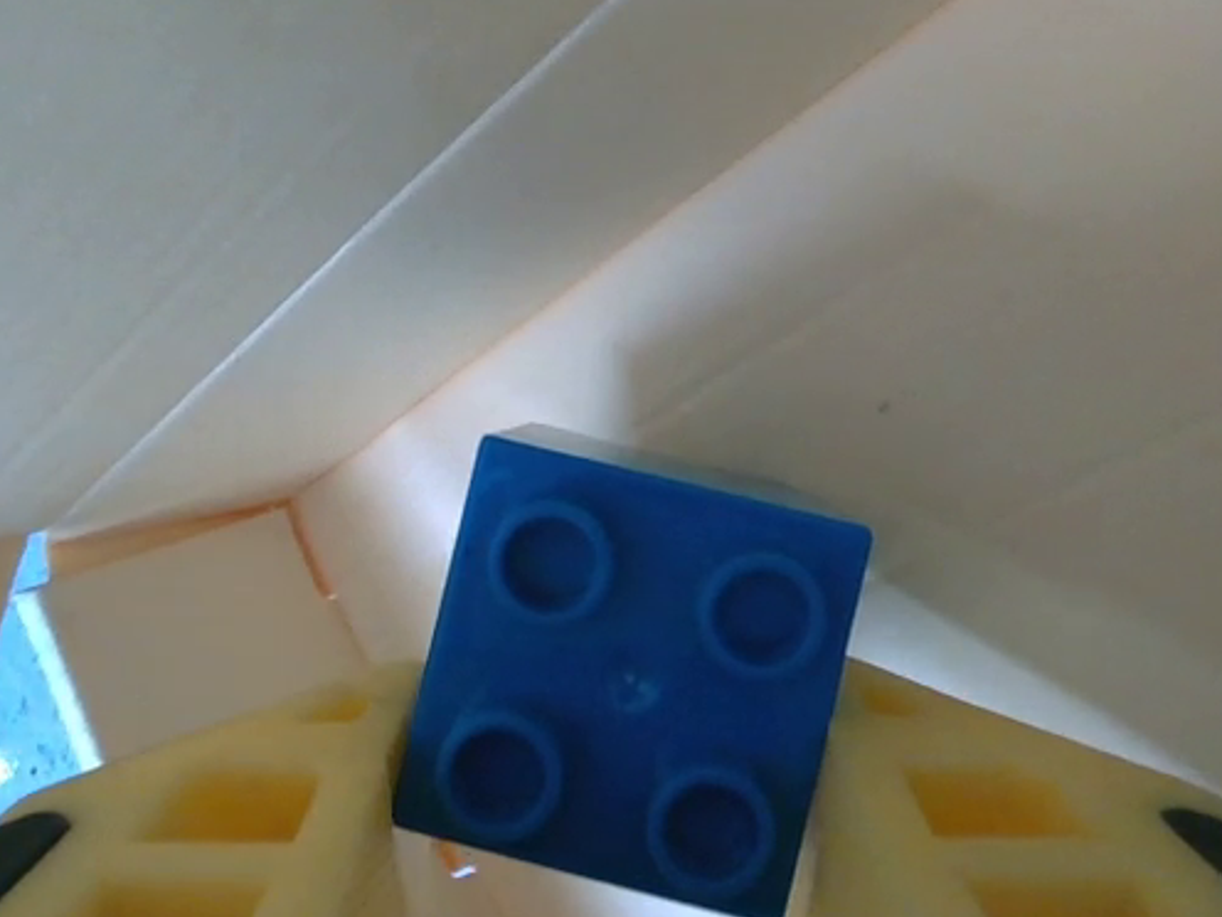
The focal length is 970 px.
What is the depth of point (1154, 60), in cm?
9.5
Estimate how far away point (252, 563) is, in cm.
14.6
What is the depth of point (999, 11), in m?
0.102
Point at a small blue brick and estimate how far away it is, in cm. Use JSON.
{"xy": [624, 708], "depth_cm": 7.4}
